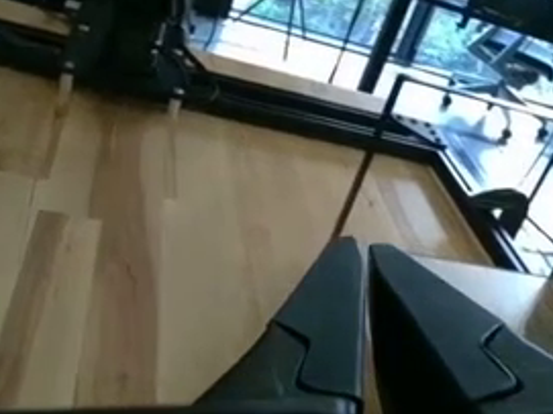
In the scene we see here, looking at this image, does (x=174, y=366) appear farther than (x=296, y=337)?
Yes

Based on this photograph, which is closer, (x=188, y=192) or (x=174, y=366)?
(x=174, y=366)

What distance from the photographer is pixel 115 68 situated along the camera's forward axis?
66.6 cm

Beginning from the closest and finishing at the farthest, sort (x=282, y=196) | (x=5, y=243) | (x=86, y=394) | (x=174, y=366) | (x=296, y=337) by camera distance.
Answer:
(x=296, y=337) → (x=86, y=394) → (x=174, y=366) → (x=5, y=243) → (x=282, y=196)

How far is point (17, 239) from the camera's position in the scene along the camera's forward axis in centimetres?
45.2

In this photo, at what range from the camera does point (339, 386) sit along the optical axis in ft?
0.203

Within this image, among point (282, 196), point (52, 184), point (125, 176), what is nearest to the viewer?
point (52, 184)

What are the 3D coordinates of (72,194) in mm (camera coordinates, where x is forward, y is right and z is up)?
(514, -154, 10)

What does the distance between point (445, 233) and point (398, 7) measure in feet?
7.255

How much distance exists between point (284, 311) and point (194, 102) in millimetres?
639

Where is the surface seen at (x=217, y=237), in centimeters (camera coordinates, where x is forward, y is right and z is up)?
(52.6, -4.5, -2.3)

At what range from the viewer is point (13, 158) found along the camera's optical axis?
0.528m

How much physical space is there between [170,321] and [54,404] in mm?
95

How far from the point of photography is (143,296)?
44.6 centimetres

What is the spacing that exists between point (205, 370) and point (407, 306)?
347 millimetres

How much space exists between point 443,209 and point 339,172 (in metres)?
0.118

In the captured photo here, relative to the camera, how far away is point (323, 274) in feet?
0.297

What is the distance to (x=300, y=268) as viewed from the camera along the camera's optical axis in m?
0.528

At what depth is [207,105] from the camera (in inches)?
27.71

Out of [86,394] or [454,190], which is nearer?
[86,394]

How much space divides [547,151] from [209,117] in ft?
10.767

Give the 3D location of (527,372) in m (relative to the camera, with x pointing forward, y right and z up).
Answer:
(0.064, 0.024, -0.016)

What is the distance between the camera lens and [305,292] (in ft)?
0.275
